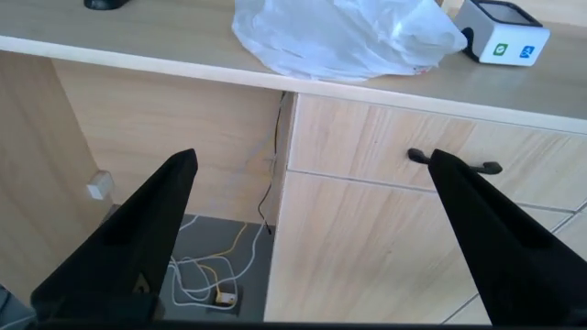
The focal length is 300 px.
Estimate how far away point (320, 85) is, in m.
0.356
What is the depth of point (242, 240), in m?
1.294
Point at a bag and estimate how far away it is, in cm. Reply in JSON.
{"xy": [318, 39], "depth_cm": 33.2}
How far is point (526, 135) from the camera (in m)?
0.316
